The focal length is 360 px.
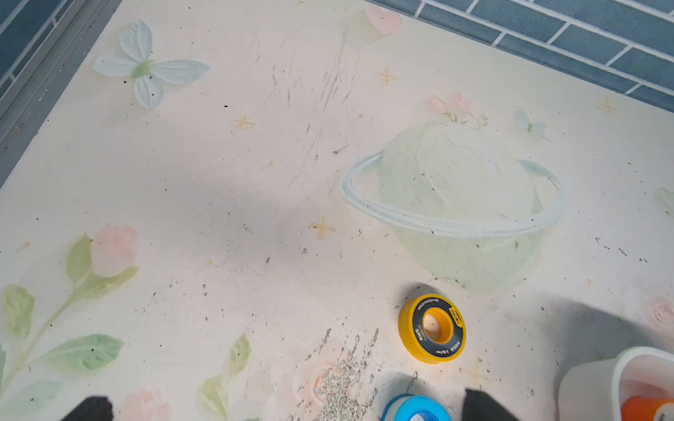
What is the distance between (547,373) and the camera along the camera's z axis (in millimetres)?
382

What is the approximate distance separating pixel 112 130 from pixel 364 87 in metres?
0.291

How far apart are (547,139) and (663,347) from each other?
23.9cm

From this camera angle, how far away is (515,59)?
1.831 ft

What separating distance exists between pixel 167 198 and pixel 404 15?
41.0cm

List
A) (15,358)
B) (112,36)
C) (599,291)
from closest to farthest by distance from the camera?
1. (15,358)
2. (112,36)
3. (599,291)

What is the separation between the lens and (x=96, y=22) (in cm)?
38.1

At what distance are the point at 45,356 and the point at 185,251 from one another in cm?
12.5

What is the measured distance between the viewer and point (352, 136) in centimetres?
41.5

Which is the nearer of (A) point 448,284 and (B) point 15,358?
(B) point 15,358

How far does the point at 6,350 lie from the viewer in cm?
24.5

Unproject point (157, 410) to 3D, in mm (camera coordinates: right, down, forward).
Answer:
(-138, 142, 265)

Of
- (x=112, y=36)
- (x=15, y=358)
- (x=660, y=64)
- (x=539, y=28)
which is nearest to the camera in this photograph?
(x=15, y=358)

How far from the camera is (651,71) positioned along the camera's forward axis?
23.25 inches

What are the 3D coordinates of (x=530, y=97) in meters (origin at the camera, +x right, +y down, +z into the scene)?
(0.258, -0.146, 0.535)

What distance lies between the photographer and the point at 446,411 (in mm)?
338

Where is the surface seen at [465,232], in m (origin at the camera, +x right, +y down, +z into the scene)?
(0.132, 0.022, 0.413)

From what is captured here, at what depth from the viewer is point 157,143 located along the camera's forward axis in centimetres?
34.1

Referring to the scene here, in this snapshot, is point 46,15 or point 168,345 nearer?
point 168,345

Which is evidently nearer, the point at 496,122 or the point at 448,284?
the point at 448,284

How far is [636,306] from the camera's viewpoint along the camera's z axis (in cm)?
44.9

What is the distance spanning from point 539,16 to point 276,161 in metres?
0.420

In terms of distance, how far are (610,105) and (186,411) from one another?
2.162ft
